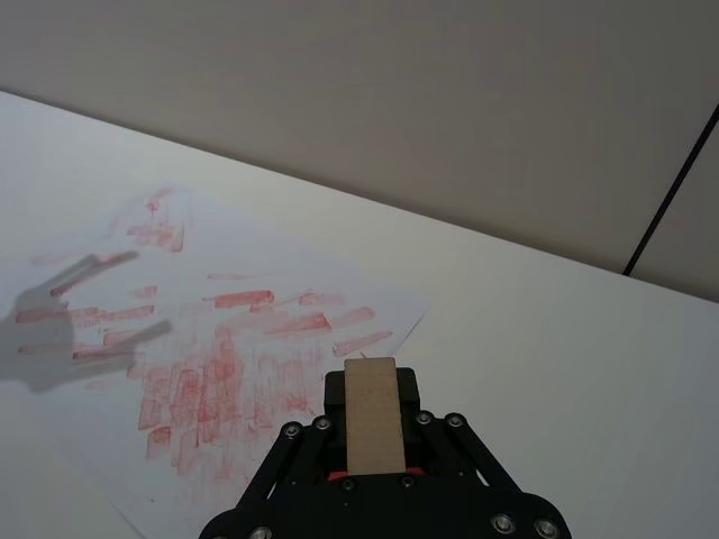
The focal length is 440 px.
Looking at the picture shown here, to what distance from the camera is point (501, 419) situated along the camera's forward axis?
25.1cm

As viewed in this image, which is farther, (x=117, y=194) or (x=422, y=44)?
(x=117, y=194)

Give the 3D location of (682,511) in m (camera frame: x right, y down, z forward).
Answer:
(0.158, 0.118, 0.214)

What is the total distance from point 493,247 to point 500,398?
12.8cm

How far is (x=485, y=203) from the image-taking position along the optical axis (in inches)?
14.21

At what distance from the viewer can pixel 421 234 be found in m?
0.36

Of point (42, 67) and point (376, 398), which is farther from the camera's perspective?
point (42, 67)

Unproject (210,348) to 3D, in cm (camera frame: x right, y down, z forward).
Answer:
(-9.6, 5.2, 29.0)

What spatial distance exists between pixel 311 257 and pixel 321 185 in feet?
0.38

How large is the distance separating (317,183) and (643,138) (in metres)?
0.27

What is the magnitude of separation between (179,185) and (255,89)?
0.12 metres

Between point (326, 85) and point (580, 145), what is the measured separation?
0.654 feet

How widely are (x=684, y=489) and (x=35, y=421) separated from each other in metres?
0.35

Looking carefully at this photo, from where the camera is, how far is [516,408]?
0.837ft

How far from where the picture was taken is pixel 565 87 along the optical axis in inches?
10.76

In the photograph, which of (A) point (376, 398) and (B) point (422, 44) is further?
(B) point (422, 44)

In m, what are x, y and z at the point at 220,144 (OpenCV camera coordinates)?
(-0.144, -0.133, 0.467)

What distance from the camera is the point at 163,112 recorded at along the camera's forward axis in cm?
47.9

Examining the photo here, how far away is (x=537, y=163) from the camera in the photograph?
12.41 inches

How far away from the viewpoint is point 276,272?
337 millimetres

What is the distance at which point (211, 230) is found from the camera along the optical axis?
0.37 m

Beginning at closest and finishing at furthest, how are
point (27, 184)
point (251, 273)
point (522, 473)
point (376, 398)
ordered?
point (376, 398) < point (522, 473) < point (251, 273) < point (27, 184)

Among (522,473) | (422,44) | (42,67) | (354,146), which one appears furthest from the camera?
(42,67)
